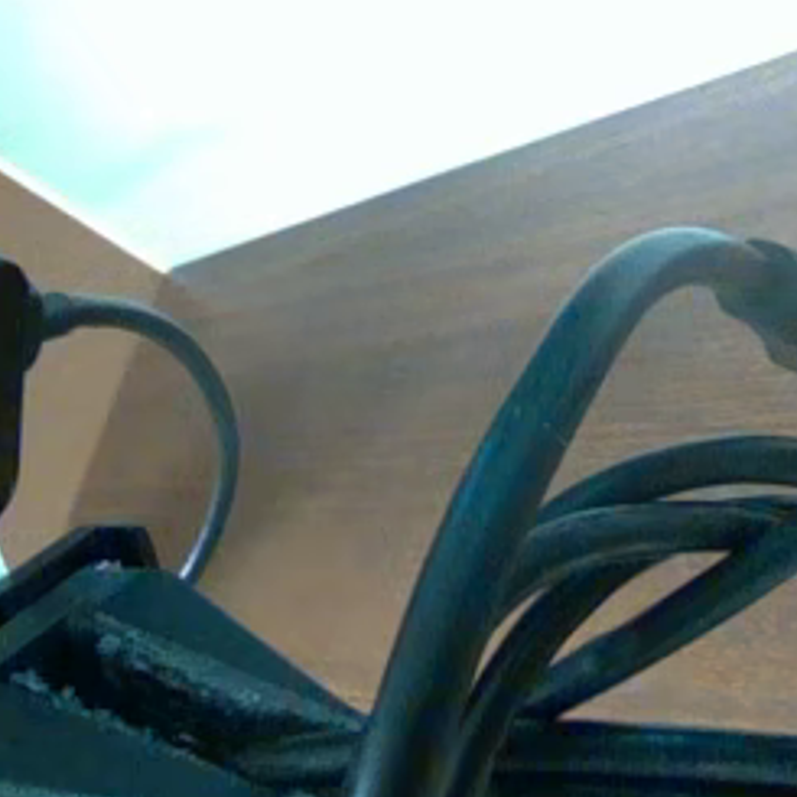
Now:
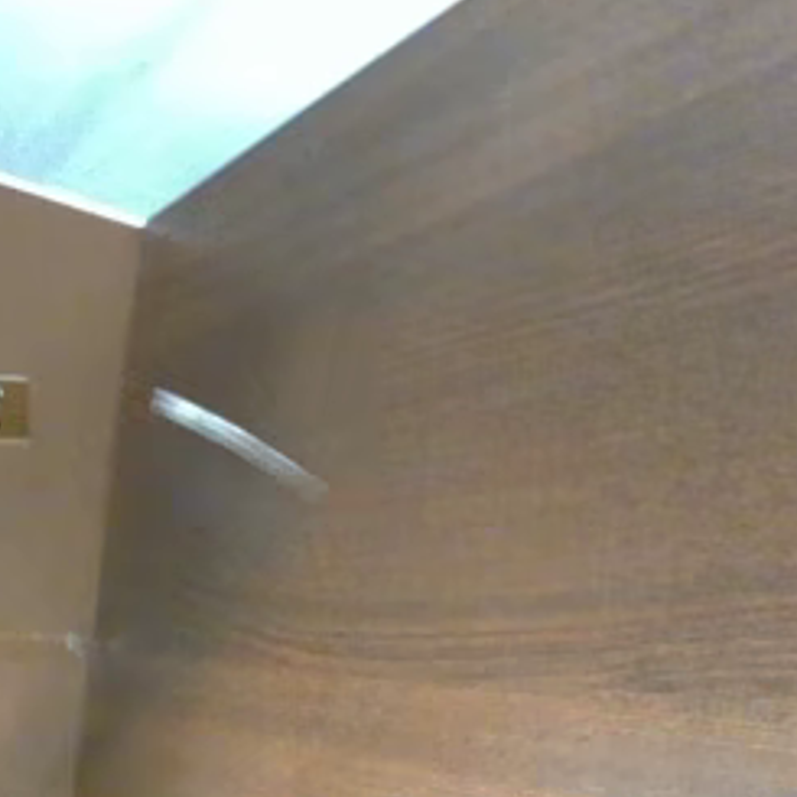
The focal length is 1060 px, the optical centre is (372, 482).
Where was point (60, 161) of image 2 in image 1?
[108, 191]
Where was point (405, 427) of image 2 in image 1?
[388, 507]
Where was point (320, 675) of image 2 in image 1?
hidden
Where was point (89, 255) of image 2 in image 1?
[108, 284]
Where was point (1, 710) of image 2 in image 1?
out of view
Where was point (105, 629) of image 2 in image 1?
hidden
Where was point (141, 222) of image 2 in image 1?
[164, 269]
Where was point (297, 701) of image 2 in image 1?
hidden
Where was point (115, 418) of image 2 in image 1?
[93, 441]
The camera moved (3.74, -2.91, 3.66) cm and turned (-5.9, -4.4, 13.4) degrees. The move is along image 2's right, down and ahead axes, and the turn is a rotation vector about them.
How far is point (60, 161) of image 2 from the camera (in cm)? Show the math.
In image 1: (108, 191)
Lens distortion: small
With the camera's turn undone = (108, 191) rotated by (5.9, 4.4, -13.4) degrees = (112, 139)
Shift in x = 112 - 60 = 52 px
Pixels from centre = 112 - 372 = -260 px
Depth = (focal length * move right - pixels from centre * move ahead) / shift = (1060 * 3.74 - (-260) * 3.66) / 52 = (3964.4 - (-951.6)) / 52 = 4916 / 52 = 94.5 cm
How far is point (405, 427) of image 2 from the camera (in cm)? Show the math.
In image 1: (388, 507)
Lens distortion: small
With the camera's turn undone = (388, 507) rotated by (5.9, 4.4, -13.4) degrees = (462, 385)
Shift in x = 462 - 405 = 57 px
Pixels from centre = 462 - 372 = 90 px
Depth = (focal length * move right - pixels from centre * move ahead) / shift = (1060 * 3.74 - 90 * 3.66) / 57 = (3964.4 - 329.4) / 57 = 3635 / 57 = 63.8 cm
